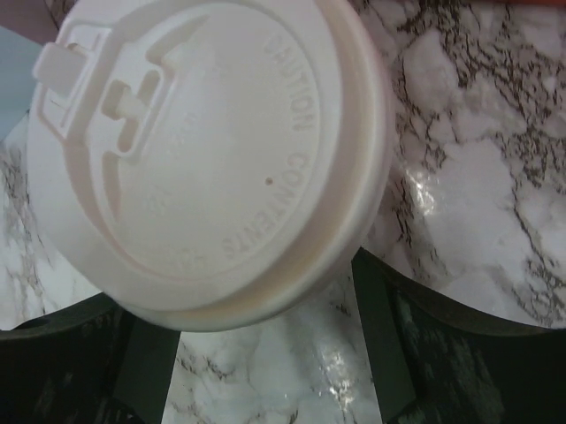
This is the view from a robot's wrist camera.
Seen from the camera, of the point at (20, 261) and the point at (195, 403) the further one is the point at (20, 261).
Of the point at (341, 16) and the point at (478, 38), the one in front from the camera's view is the point at (341, 16).
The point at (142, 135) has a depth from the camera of seven centimetres.
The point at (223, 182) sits seven centimetres from the camera.
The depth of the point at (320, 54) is six centimetres.
